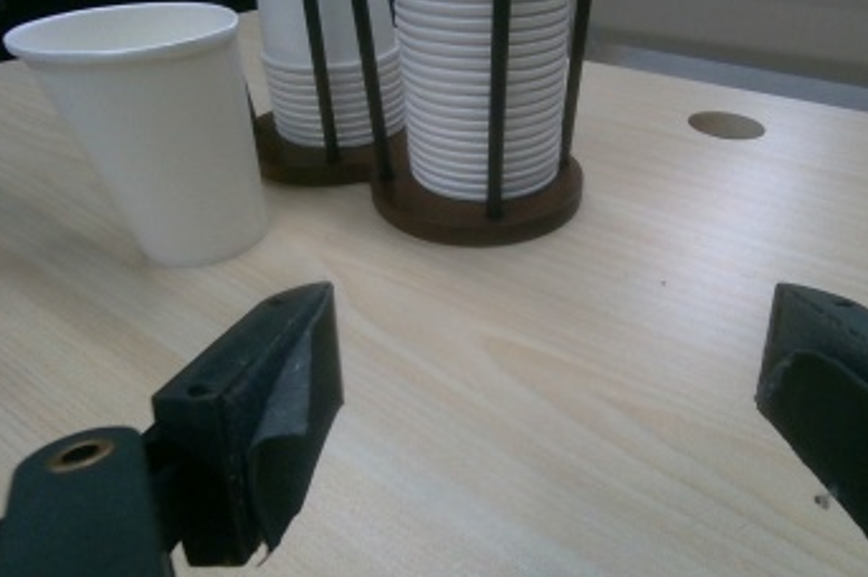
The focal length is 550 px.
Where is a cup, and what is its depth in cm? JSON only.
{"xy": [153, 135], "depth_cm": 20.2}
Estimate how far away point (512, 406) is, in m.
0.172
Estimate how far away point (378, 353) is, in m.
0.190
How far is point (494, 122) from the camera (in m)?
0.227
